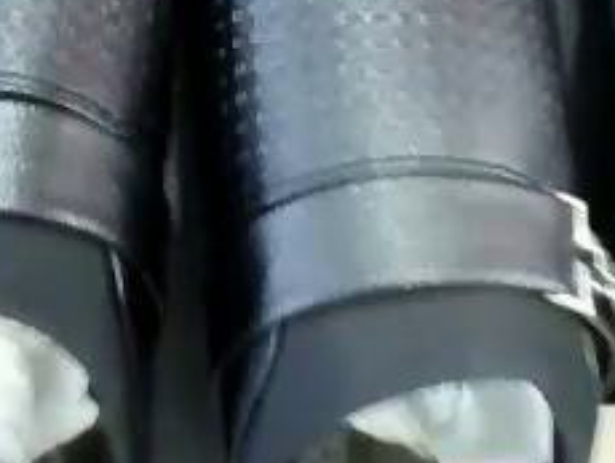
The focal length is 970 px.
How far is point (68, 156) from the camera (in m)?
0.160
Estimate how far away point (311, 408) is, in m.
0.156
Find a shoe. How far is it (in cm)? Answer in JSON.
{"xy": [415, 295], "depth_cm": 15.5}
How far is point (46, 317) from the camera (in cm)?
15.1
